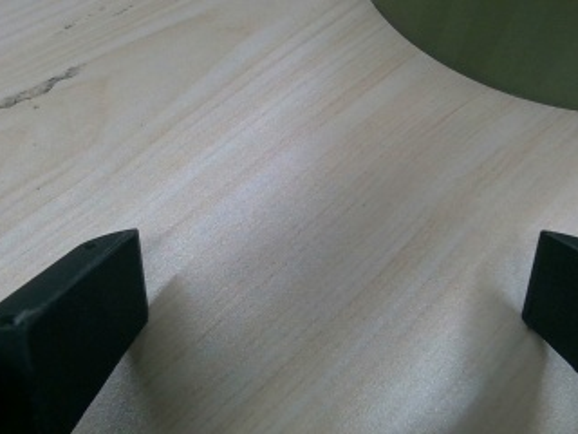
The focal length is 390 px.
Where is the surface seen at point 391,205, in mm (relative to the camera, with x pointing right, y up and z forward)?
(29, 3, 111)

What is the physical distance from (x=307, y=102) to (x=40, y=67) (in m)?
0.09

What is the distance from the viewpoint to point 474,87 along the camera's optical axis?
130 millimetres

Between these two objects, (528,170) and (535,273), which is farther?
(528,170)

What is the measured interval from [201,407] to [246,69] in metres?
0.10

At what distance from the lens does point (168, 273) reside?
0.10 m

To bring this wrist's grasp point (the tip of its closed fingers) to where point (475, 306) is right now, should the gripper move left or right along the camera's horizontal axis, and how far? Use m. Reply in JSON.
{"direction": "right", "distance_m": 0.035}

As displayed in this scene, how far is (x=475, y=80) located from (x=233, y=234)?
3.79 inches

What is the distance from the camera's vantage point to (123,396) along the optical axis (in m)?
0.09

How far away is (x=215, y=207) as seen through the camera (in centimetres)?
11.2

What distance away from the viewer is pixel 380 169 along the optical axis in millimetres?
117

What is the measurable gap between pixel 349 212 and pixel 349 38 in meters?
0.07

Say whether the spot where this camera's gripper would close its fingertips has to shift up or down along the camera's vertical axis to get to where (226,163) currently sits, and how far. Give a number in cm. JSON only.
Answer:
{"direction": "up", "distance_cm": 2.4}

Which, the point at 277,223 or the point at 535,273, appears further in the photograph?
the point at 277,223

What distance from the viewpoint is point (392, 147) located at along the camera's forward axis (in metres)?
0.12

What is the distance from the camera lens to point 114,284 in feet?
0.24

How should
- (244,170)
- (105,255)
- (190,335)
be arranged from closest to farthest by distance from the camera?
(105,255)
(190,335)
(244,170)

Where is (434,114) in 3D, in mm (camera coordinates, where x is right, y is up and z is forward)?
(47, 33, 125)

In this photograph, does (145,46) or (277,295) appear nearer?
(277,295)

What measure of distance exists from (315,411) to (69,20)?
6.27 inches

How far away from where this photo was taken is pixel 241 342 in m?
0.10

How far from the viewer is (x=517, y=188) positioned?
112mm

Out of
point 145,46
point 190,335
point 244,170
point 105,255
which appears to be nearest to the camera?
point 105,255

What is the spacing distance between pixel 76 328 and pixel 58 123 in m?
0.09

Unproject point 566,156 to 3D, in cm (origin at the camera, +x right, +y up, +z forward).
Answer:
(8.5, 1.9, 11.7)

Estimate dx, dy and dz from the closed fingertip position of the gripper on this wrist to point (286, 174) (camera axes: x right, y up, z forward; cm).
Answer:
(-1.4, 2.0, 0.3)

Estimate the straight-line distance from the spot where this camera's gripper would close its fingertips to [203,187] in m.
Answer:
0.04
